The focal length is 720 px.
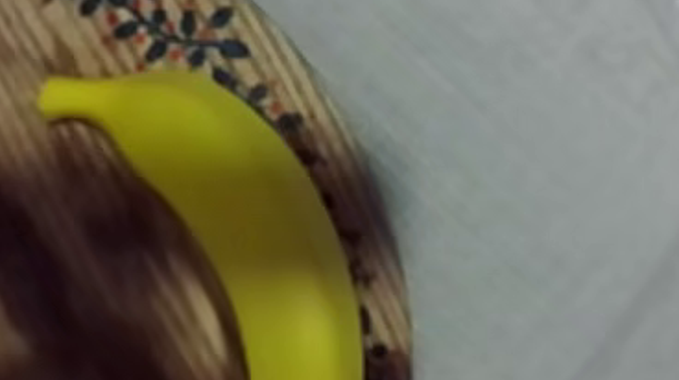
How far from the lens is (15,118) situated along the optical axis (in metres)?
0.210

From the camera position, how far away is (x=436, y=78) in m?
0.234

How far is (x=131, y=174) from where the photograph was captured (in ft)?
0.709

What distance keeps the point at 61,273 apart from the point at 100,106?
0.056 meters

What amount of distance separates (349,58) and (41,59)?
99mm

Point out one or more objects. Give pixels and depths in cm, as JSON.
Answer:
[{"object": "yellow banana", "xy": [270, 279], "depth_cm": 19.9}]

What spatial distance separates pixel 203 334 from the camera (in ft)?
0.724

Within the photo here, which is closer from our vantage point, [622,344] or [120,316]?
[120,316]

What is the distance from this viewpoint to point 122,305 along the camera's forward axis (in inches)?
8.53

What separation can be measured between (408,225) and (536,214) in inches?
1.81

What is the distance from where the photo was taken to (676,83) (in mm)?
249

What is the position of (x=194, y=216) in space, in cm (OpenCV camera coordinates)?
(-4.1, 0.7, 20.0)

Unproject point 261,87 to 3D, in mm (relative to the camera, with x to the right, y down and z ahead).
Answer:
(-24, -32, 217)

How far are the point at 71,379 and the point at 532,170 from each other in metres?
0.170

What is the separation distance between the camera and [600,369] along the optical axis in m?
0.247

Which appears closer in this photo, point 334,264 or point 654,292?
point 334,264

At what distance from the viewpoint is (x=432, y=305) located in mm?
236
